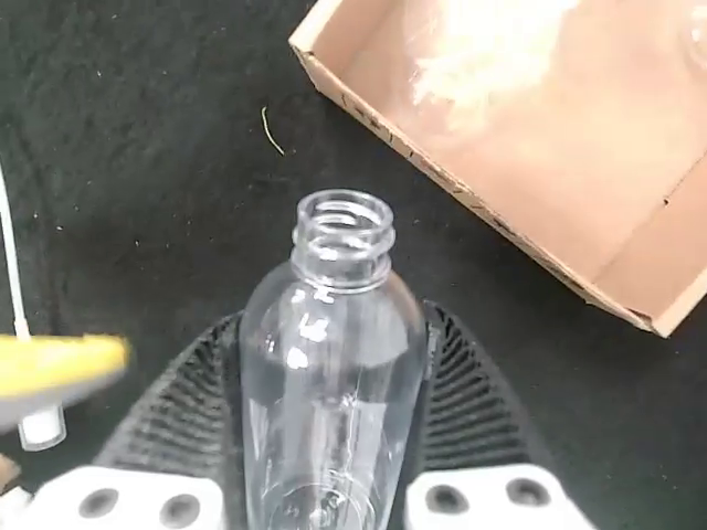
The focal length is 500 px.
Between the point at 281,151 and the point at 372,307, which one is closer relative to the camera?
the point at 372,307

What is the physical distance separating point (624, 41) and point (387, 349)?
0.573 feet

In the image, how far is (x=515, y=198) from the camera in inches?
8.29

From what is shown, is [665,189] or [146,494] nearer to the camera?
[146,494]

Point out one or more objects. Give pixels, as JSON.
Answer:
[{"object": "clear bottle", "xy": [331, 332]}]

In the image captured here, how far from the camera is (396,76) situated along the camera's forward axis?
0.685 ft

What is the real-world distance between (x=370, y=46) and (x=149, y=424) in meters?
0.17

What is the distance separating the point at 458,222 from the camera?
0.696ft

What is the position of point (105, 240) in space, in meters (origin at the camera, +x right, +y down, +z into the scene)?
(-0.109, -0.009, 0.226)

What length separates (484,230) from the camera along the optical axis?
212 millimetres

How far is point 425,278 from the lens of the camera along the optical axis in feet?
0.71

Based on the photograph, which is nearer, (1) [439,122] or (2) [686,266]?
(2) [686,266]

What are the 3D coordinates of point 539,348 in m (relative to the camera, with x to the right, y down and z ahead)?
(0.082, 0.038, 0.215)

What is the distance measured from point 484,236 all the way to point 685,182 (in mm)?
80

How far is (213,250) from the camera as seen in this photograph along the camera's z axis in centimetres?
22.2

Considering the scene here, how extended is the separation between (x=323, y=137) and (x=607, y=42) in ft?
0.40

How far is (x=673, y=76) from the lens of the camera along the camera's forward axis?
0.20m

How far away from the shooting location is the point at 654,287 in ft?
0.58
